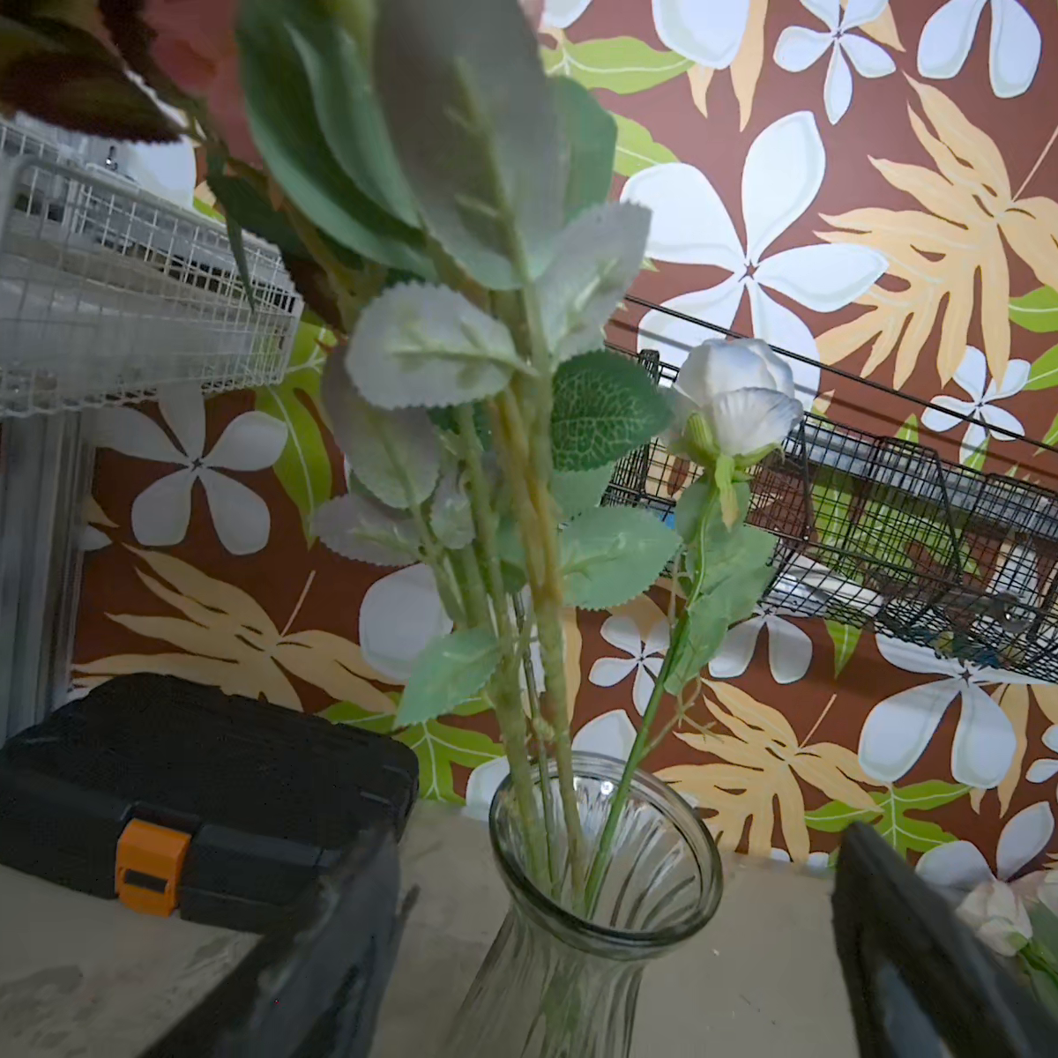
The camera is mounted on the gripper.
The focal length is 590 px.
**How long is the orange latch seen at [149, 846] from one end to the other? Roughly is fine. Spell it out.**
six centimetres

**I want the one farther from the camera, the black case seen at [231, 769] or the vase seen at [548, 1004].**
the black case

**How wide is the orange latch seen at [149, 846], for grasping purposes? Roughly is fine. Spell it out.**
four centimetres

